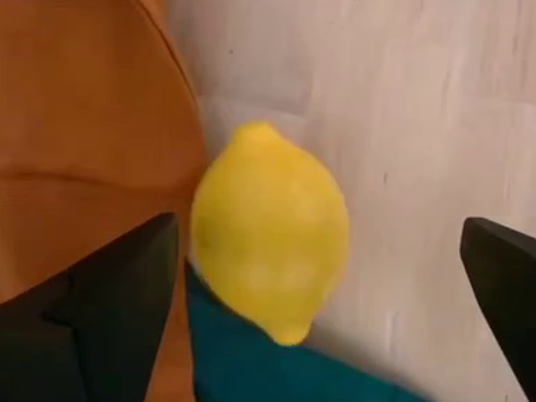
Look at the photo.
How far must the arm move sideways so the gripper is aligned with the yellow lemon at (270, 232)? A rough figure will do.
1 centimeter to the left
